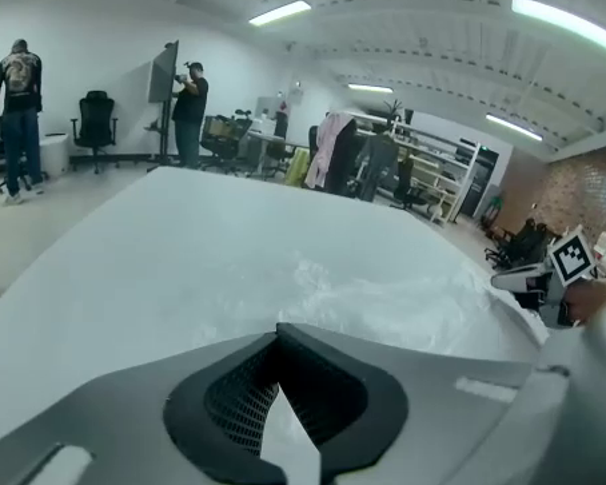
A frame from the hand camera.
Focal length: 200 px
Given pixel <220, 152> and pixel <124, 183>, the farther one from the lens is pixel <220, 152>.
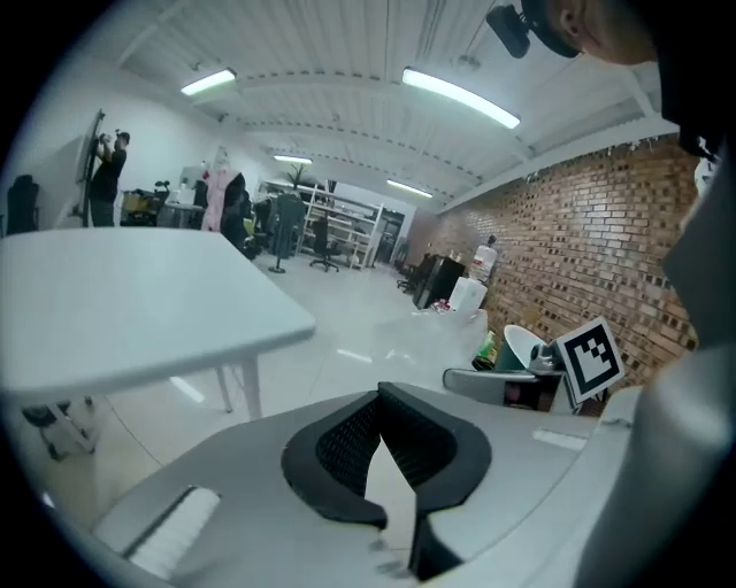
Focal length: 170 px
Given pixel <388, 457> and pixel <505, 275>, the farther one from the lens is pixel <505, 275>.
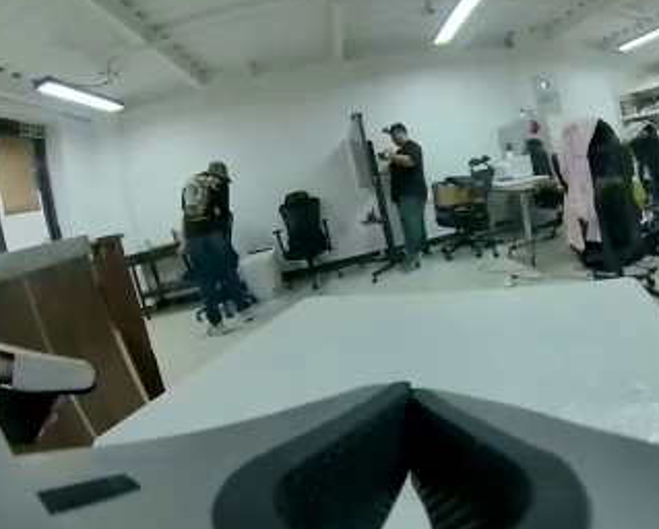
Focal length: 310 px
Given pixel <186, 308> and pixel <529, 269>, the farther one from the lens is pixel <186, 308>.
